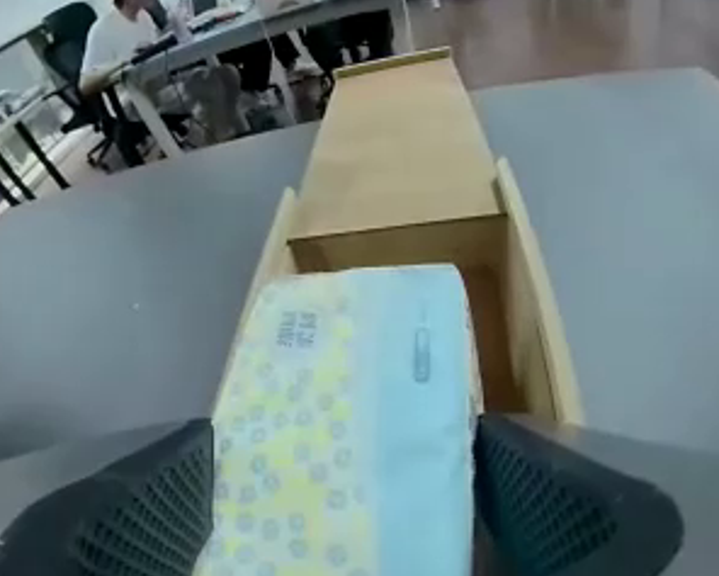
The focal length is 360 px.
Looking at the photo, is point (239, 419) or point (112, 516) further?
point (239, 419)

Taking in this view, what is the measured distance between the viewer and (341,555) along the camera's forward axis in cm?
8.7

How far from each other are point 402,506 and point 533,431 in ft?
0.130

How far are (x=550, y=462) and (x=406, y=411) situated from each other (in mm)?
48

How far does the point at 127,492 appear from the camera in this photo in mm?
58

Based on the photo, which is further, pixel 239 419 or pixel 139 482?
pixel 239 419

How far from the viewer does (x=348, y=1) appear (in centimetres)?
87.1

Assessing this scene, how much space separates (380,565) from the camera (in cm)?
8.4

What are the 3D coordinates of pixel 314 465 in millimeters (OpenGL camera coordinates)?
(-12, -51, -102)

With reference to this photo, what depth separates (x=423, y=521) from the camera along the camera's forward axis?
89mm

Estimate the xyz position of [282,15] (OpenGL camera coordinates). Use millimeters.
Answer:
(-229, 826, -913)

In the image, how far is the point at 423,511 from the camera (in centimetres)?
9.1

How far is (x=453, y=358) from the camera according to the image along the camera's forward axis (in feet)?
0.380

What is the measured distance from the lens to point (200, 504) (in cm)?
9.9

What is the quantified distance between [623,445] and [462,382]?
52 mm

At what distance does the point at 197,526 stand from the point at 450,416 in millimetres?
82

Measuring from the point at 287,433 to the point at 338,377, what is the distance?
23 millimetres

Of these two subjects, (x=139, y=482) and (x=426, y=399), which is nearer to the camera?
(x=139, y=482)

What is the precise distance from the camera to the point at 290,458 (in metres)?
0.105

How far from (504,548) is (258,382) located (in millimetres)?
86

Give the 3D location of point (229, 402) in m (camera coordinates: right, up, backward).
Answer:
(-0.043, -0.039, -0.118)
